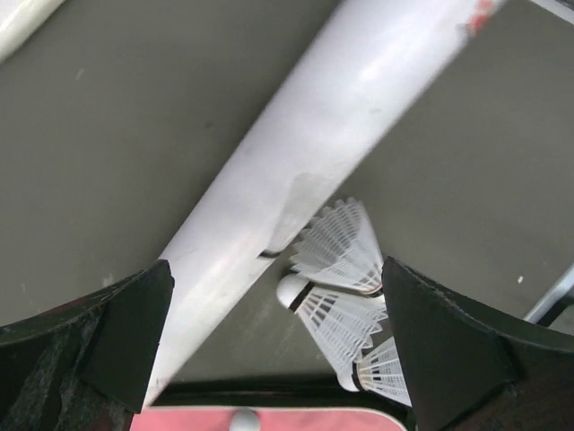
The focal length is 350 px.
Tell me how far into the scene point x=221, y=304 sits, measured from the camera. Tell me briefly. Maybe 9.2 in.
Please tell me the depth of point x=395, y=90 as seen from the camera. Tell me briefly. It's 7.0 in away.
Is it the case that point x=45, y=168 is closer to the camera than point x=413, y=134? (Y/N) N.
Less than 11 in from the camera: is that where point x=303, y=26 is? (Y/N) Y.
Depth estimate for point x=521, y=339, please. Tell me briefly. 2.7 in.
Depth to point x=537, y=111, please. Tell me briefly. Approximately 8.9 in.
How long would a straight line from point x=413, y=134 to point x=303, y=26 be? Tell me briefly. That's roughly 4.0 in.
